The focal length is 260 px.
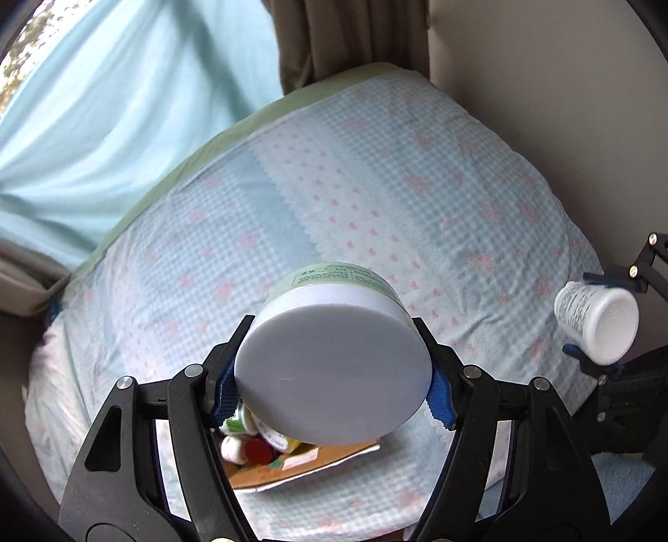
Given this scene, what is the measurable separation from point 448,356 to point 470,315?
0.380 m

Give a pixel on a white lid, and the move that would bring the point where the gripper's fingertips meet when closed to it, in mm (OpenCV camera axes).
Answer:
(334, 371), offset (0, 0, -59)

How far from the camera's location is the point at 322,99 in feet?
1.920

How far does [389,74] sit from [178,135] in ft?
2.368

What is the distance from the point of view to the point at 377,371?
7.1 cm

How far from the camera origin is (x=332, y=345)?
0.230 feet

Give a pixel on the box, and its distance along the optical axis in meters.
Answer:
(292, 469), 0.281 meters

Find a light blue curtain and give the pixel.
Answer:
(105, 104)

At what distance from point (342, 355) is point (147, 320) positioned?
24.72 inches

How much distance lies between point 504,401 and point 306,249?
0.433 m

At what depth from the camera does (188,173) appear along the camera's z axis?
587 millimetres

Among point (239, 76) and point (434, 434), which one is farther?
point (239, 76)

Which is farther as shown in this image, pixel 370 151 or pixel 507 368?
pixel 370 151

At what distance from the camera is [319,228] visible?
484 mm

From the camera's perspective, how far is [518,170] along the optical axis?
0.454 m

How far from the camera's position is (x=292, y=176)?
20.84 inches

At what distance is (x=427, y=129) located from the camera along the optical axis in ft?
1.689

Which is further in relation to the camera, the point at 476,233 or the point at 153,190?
the point at 153,190

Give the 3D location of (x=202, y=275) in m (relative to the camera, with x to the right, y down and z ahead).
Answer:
(-0.280, 0.043, 0.494)

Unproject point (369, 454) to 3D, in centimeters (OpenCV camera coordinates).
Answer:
(6.1, 34.6, 34.2)
